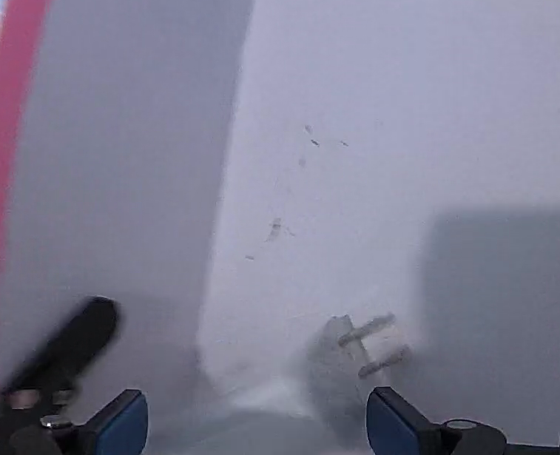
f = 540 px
Prompt: The box at (2, 135): less than 0.06 metres from camera?
Response: no

Prompt: what is distance between the box at (2, 135) and point (516, 265)
Measure in metres. Tell me briefly.
Response: It's about 0.152 metres.

Prompt: Point (377, 376) — depth (metres)? Tell me briefly.
Response: About 0.166 metres from the camera.

Prompt: Compute the depth of point (68, 442) in camera coordinates. Measure in metres. Tell me briefly.
Response: 0.093 metres, roughly.

Prompt: Give an estimate of the distance between point (120, 328) and point (25, 410). Measure in metres. Tell me briefly.
Response: The distance is about 0.051 metres.

